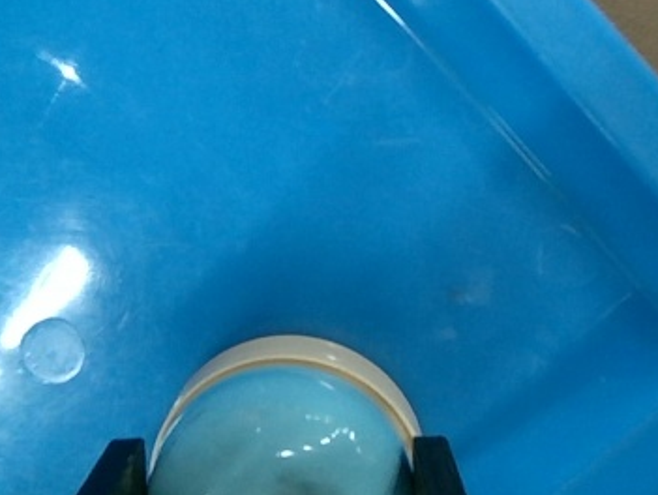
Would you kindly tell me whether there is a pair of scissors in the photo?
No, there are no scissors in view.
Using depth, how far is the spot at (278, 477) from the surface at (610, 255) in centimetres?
9 cm.
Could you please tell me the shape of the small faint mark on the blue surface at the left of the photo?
Round, like a circle
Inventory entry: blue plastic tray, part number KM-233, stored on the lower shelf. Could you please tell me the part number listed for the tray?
KM-233
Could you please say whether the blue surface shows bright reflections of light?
Yes, it does
